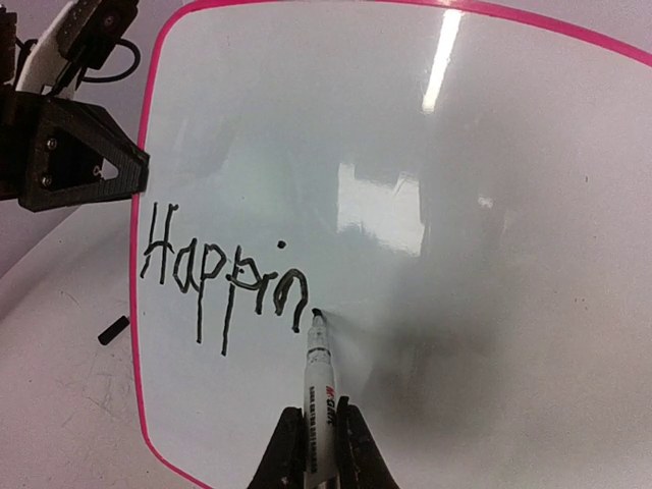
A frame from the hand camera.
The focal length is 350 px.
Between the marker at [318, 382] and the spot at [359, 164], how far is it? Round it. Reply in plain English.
From the spot at [359, 164] to the marker at [318, 382] it is 8 centimeters.
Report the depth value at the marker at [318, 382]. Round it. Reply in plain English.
Relative to the camera, the marker at [318, 382] sits at a depth of 10 centimeters.
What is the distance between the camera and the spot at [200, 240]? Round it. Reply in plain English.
The z-distance from the camera to the spot at [200, 240] is 16 centimeters.
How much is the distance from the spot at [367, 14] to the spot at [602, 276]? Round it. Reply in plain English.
The distance from the spot at [367, 14] to the spot at [602, 276] is 14 centimeters.
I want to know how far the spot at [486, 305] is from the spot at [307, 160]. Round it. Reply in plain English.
From the spot at [486, 305] to the spot at [307, 160] it is 9 centimeters.
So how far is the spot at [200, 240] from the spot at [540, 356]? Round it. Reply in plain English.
Measured in 3D, the distance from the spot at [200, 240] to the spot at [540, 356] is 16 centimeters.
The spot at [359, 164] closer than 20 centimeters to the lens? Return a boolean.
True
